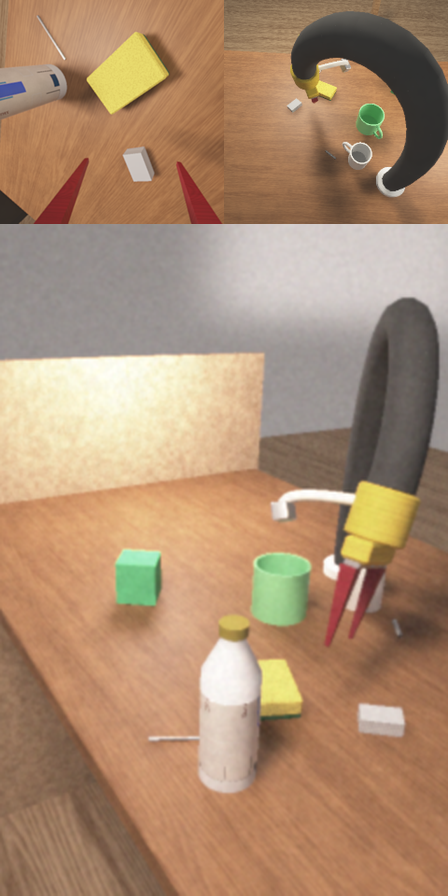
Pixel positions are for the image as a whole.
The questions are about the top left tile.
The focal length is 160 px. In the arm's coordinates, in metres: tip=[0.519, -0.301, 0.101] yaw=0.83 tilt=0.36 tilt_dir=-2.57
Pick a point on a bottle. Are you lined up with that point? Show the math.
Bottle: pixel (20, 90)
Where the gripper would land: (153, 125)
Offset right in the image ≈ -0.157 m
Offset up in the image ≈ 0.052 m
Image right, in the arm's axes = (cos(yaw), sin(yaw)) = (cos(0.83), sin(0.83)) = (0.675, 0.738)
Image up, in the arm's axes = (-sin(yaw), cos(yaw)) = (-0.738, 0.675)
Move = offset right × image right + offset up × image up = -0.157 × (0.675, 0.738) + 0.052 × (-0.738, 0.675) = (-0.144, -0.081) m
New position = tip + move = (0.519, -0.301) + (-0.144, -0.081) = (0.375, -0.382) m
Length of the move = √((-0.144)² + (-0.081)²) = 0.165 m
Lined up (within 0.02 m)? 0.165 ≥ 0.02, so no
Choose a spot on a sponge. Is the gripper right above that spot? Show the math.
Sponge: pixel (128, 73)
Where the gripper would land: (153, 125)
Offset right in the image ≈ -0.032 m
Offset up in the image ≈ 0.076 m
Image right, in the arm's axes = (cos(yaw), sin(yaw)) = (cos(0.83), sin(0.83)) = (0.675, 0.738)
Image up, in the arm's axes = (-sin(yaw), cos(yaw)) = (-0.738, 0.675)
Move = offset right × image right + offset up × image up = -0.032 × (0.675, 0.738) + 0.076 × (-0.738, 0.675) = (-0.078, 0.028) m
New position = tip + move = (0.519, -0.301) + (-0.078, 0.028) = (0.441, -0.273) m
Length of the move = √((-0.078)² + 0.028²) = 0.083 m
Lined up (within 0.02 m)? 0.083 ≥ 0.02, so no
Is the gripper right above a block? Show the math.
Block: pixel (139, 164)
Where the gripper would land: (153, 125)
Offset right in the image ≈ -0.014 m
Offset up in the image ≈ -0.062 m
Image right, in the arm's axes = (cos(yaw), sin(yaw)) = (cos(0.83), sin(0.83)) = (0.675, 0.738)
Image up, in the arm's axes = (-sin(yaw), cos(yaw)) = (-0.738, 0.675)
Move = offset right × image right + offset up × image up = -0.014 × (0.675, 0.738) + (-0.062) × (-0.738, 0.675) = (0.036, -0.052) m
New position = tip + move = (0.519, -0.301) + (0.036, -0.052) = (0.555, -0.353) m
Length of the move = √(0.036² + (-0.052)²) = 0.063 m
Lined up (within 0.02 m)? 0.063 ≥ 0.02, so no
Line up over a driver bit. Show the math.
Driver bit: pixel (51, 37)
Where the gripper would land: (153, 125)
Offset right in the image ≈ -0.171 m
Offset up in the image ≈ 0.116 m
Image right, in the arm's axes = (cos(yaw), sin(yaw)) = (cos(0.83), sin(0.83)) = (0.675, 0.738)
Image up, in the arm's axes = (-sin(yaw), cos(yaw)) = (-0.738, 0.675)
Move = offset right × image right + offset up × image up = -0.171 × (0.675, 0.738) + 0.116 × (-0.738, 0.675) = (-0.201, -0.048) m
New position = tip + move = (0.519, -0.301) + (-0.201, -0.048) = (0.318, -0.349) m
Length of the move = √((-0.201)² + (-0.048)²) = 0.207 m
Lined up before the move (within 0.02 m)? 0.207 ≥ 0.02, so no
